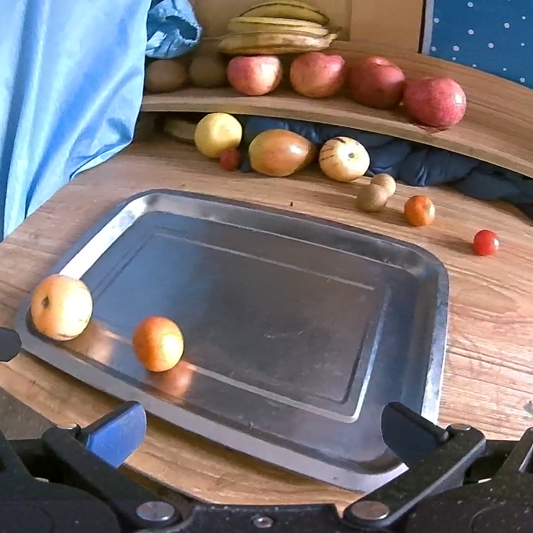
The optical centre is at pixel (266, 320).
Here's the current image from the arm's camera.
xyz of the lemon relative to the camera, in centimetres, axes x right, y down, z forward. (-5.2, -20.0, 36.1)
